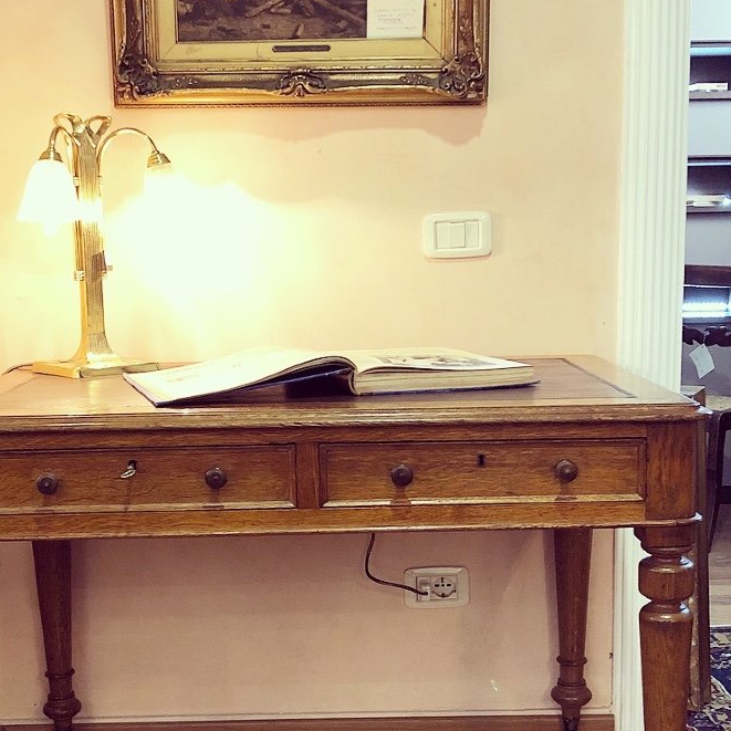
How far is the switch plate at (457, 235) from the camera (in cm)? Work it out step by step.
Edge pixels: (422, 235), (492, 235)
Actual span ~ 13.9 cm
Apparent span = 492 - 422 = 70 px
Focal length ~ 940 px
Depth = focal length * actual span / apparent span = 940 * 13.9 / 70 = 186.7 cm
